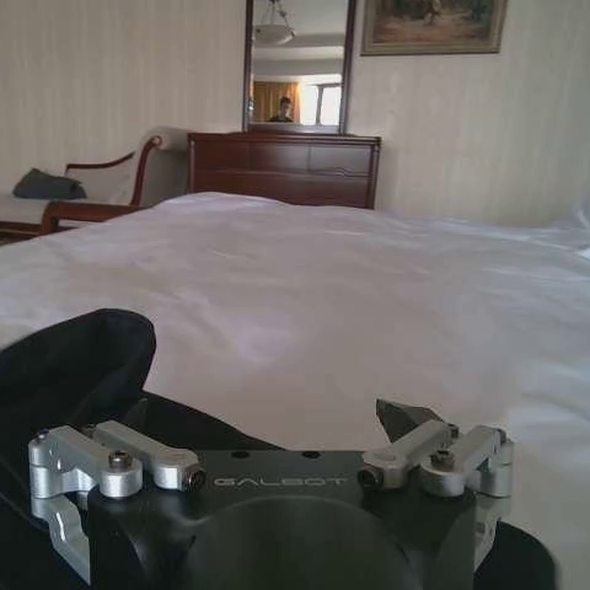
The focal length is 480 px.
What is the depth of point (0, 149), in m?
3.85
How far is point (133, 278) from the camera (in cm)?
55.0
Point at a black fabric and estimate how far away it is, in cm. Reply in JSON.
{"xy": [37, 184], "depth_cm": 345.1}
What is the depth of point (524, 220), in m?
3.02
